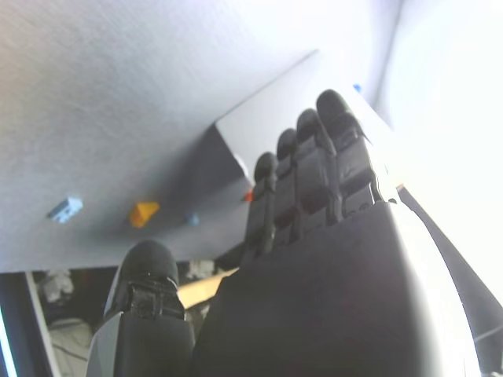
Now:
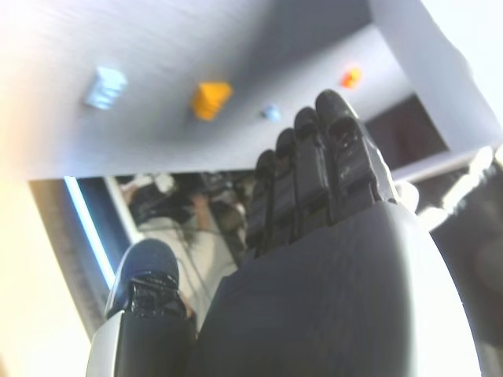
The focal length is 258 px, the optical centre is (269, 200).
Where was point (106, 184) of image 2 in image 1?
[25, 283]
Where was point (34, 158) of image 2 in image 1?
out of view
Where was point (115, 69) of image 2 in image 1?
[76, 198]
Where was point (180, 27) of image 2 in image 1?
[127, 176]
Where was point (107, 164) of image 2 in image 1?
[45, 261]
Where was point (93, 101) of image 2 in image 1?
[57, 217]
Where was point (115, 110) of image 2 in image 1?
[71, 222]
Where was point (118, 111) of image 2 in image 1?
[70, 222]
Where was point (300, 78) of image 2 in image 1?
[213, 197]
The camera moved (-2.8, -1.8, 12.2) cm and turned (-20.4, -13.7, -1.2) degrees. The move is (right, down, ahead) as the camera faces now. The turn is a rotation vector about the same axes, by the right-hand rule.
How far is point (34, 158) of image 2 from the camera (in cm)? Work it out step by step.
Same point in image 1: out of view, so can't triangulate
Depth by eye ≈ 23.6 cm
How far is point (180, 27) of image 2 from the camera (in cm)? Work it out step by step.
Same point in image 1: (127, 176)
Lens distortion: small
Corrected for the turn = (127, 176) rotated by (20.4, 13.7, 1.2) degrees = (191, 81)
Shift in y = 81 - 27 = 54 px
Pixels from centre = 81 - 200 = -119 px
Depth = (focal length * move down - pixels from centre * move ahead) / shift = (258 * (-1.8) - (-119) * 12.2) / 54 = (-464.4 - (-1451.8)) / 54 = 987.4 / 54 = 18.3 cm
